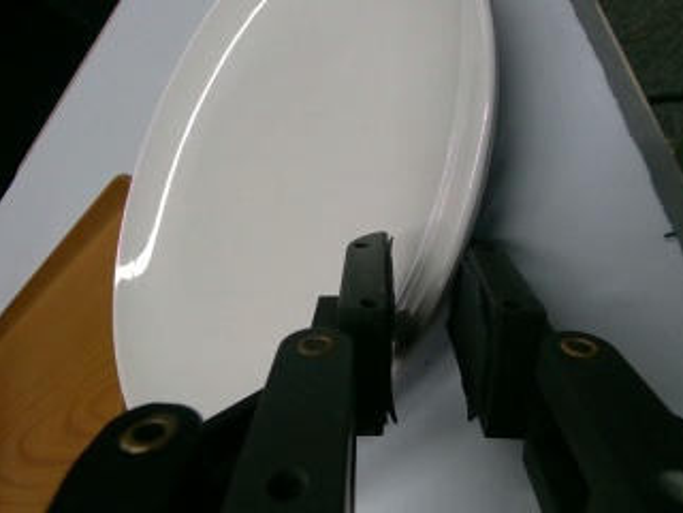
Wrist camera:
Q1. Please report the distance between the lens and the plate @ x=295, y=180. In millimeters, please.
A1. 170

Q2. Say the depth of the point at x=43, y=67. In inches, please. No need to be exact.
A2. 49

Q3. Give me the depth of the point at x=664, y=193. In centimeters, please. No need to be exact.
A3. 9

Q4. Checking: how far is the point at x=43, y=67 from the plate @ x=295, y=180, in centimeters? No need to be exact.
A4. 138

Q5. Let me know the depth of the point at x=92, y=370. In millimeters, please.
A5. 276

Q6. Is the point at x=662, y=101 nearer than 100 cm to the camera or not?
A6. yes

